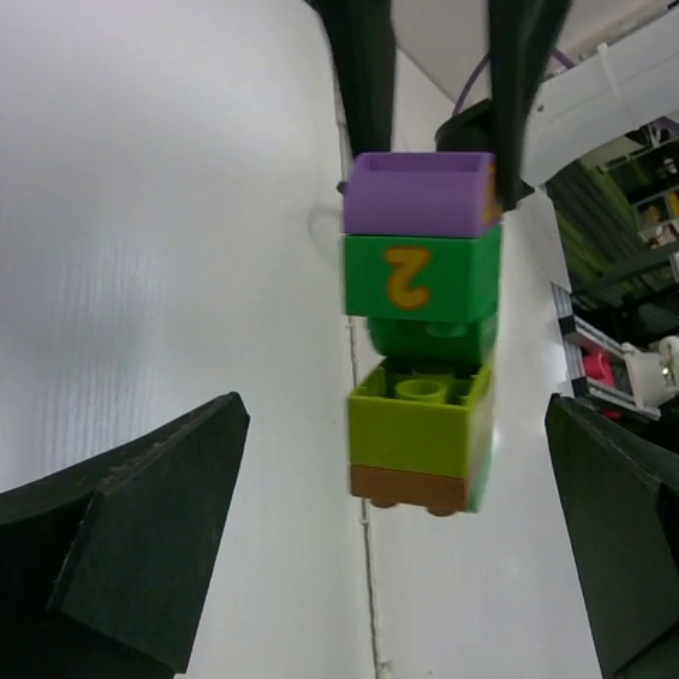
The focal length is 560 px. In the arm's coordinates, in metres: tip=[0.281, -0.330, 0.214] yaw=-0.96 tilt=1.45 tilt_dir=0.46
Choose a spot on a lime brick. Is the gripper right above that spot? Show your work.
Lime brick: at (422, 418)
Spot straight below the gripper: (393, 408)
Gap right in the image ≈ -0.006 m, after correcting for the viewing angle (in raw pixels, the point is right of the landing spot)
Gap up in the image ≈ -0.008 m
Image right, in the arm's axes = (cos(yaw), sin(yaw)) = (cos(-0.96), sin(-0.96)) = (0.574, -0.819)
Image up, in the arm's axes = (-sin(yaw), cos(yaw)) = (0.819, 0.574)
Move = gap right · image right + gap up · image up = -0.006 · (0.574, -0.819) + (-0.008) · (0.819, 0.574) = (-0.010, 0.000) m
Target = tip + move = (0.281, -0.330) + (-0.010, 0.000) = (0.271, -0.330) m
Distance to move = √((-0.010)² + 0.000²) = 0.010 m
Lined up (within 0.02 m)? 0.010 < 0.02, so yes
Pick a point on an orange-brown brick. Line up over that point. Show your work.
Orange-brown brick: at (410, 488)
Spot straight below the gripper: (393, 408)
Gap right in the image ≈ 0.005 m
Gap up in the image ≈ -0.021 m
Image right, in the arm's axes = (cos(yaw), sin(yaw)) = (cos(-0.96), sin(-0.96)) = (0.574, -0.819)
Image up, in the arm's axes = (-sin(yaw), cos(yaw)) = (0.819, 0.574)
Move = gap right · image right + gap up · image up = 0.005 · (0.574, -0.819) + (-0.021) · (0.819, 0.574) = (-0.014, -0.016) m
Target = tip + move = (0.281, -0.330) + (-0.014, -0.016) = (0.267, -0.346) m
Distance to move = √((-0.014)² + (-0.016)²) = 0.021 m
Lined up already (within 0.02 m)? 0.021 ≥ 0.02, so no
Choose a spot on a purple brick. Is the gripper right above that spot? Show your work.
Purple brick: at (418, 195)
Spot straight below the gripper: (393, 408)
Gap right in the image ≈ -0.030 m, after correcting for the viewing angle (in raw pixels, the point is right of the landing spot)
Gap up in the image ≈ 0.032 m
Image right, in the arm's axes = (cos(yaw), sin(yaw)) = (cos(-0.96), sin(-0.96)) = (0.574, -0.819)
Image up, in the arm's axes = (-sin(yaw), cos(yaw)) = (0.819, 0.574)
Move = gap right · image right + gap up · image up = -0.030 · (0.574, -0.819) + 0.032 · (0.819, 0.574) = (0.009, 0.043) m
Target = tip + move = (0.281, -0.330) + (0.009, 0.043) = (0.290, -0.287) m
Distance to move = √(0.009² + 0.043²) = 0.044 m
Lined up (within 0.02 m)? 0.044 ≥ 0.02, so no
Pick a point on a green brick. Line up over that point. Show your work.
Green brick: at (422, 276)
Spot straight below the gripper: (393, 408)
Gap right in the image ≈ -0.021 m, after correcting for the viewing angle (in raw pixels, the point is right of the landing spot)
Gap up in the image ≈ 0.019 m
Image right, in the arm's axes = (cos(yaw), sin(yaw)) = (cos(-0.96), sin(-0.96)) = (0.574, -0.819)
Image up, in the arm's axes = (-sin(yaw), cos(yaw)) = (0.819, 0.574)
Move = gap right · image right + gap up · image up = -0.021 · (0.574, -0.819) + 0.019 · (0.819, 0.574) = (0.004, 0.028) m
Target = tip + move = (0.281, -0.330) + (0.004, 0.028) = (0.285, -0.302) m
Distance to move = √(0.004² + 0.028²) = 0.028 m
Lined up already (within 0.02 m)? 0.028 ≥ 0.02, so no
